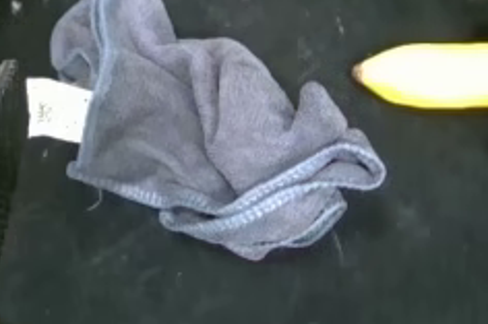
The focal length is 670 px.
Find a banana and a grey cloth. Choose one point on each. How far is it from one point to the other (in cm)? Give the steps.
Banana: pixel (427, 77), depth ≈ 35.3 cm
Grey cloth: pixel (201, 147), depth ≈ 29.0 cm
Gap across the image ≈ 12.2 cm
Depth gap = 35.3 − 29.0 = 6.3 cm
Distance = √(gap across the image² + depth gap²) = √(12.2² + 6.3²) = 13.7 cm
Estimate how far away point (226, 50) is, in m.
0.31
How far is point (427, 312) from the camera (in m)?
0.32
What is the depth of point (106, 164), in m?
0.29
